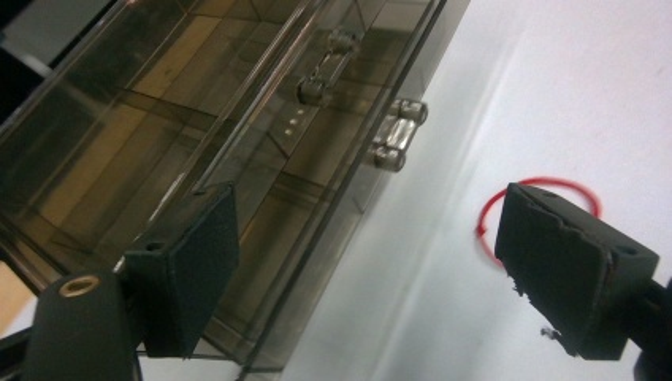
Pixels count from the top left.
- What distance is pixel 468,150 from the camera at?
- approx. 19.7 cm
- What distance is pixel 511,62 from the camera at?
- approx. 21.4 cm
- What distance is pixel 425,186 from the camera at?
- approx. 19.5 cm
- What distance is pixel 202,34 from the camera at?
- approx. 19.2 cm
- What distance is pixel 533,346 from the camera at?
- approx. 14.7 cm
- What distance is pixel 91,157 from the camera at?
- approx. 17.2 cm
